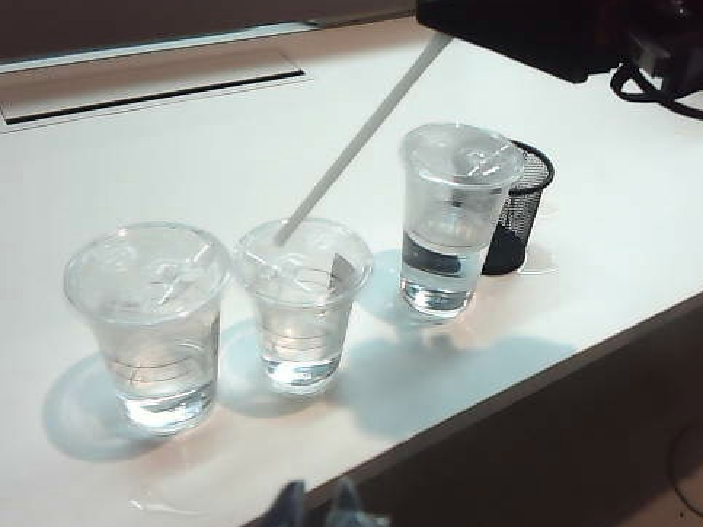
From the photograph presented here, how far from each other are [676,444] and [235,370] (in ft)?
3.862

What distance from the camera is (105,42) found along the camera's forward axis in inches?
35.54

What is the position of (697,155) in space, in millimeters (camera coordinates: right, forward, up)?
(445, 829, 140)

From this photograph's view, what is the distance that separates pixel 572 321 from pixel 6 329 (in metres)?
0.467

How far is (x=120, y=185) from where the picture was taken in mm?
692

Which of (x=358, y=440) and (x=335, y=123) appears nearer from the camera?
(x=358, y=440)

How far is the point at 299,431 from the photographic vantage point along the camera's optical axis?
47.6cm

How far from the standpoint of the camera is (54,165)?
2.340ft

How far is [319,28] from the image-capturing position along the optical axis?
3.494 feet

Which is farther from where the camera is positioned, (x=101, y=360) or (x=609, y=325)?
(x=609, y=325)

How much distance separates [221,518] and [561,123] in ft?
2.204

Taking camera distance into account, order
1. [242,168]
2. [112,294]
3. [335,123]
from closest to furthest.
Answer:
[112,294] → [242,168] → [335,123]

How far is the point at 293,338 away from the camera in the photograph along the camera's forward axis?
0.467 m

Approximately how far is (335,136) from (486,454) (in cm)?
79.5

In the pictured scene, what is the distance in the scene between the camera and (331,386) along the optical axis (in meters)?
0.508

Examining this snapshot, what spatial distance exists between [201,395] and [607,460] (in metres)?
1.098

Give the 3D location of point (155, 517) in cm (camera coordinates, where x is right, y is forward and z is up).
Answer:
(-12.1, 42.3, -15.7)

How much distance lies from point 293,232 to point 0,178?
395mm

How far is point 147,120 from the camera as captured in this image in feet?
2.627

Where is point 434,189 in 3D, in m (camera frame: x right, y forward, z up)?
(0.060, 0.476, 0.054)

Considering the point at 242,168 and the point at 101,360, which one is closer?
the point at 101,360

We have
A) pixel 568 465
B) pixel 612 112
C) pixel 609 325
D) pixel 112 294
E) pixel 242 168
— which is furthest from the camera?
pixel 568 465

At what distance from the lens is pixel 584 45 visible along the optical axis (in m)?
0.315
